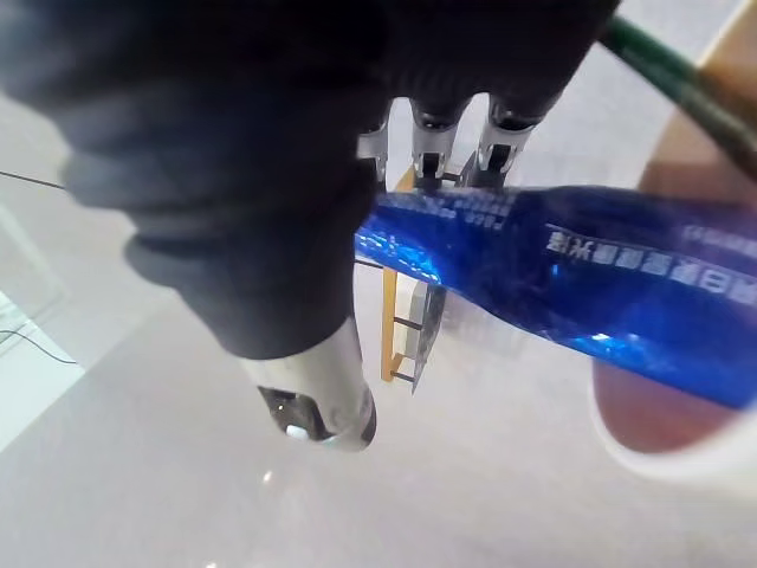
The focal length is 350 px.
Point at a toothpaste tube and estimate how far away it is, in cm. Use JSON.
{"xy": [636, 281], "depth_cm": 8.9}
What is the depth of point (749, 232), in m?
0.08
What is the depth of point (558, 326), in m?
0.10
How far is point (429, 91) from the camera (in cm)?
7.6
